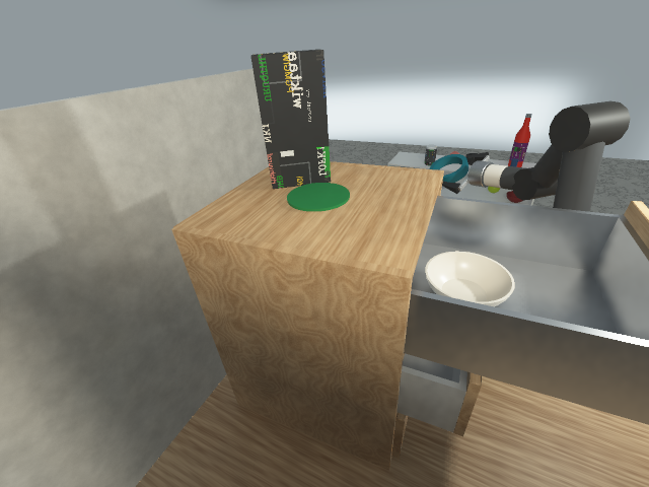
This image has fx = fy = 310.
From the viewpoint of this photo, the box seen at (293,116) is 43 cm away.
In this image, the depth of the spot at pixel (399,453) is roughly 50 cm.
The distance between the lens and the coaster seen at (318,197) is 44 cm.
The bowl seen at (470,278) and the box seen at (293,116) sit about 35 cm from each other.
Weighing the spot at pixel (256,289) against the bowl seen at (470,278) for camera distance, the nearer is the spot at pixel (256,289).
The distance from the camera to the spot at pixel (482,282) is 45 cm.
